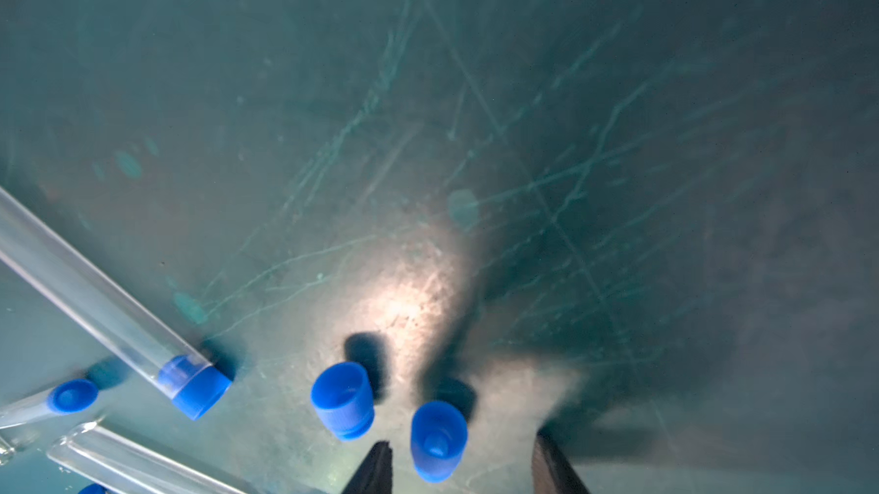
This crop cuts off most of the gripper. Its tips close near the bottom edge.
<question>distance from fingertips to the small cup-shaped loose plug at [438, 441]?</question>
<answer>13 millimeters</answer>
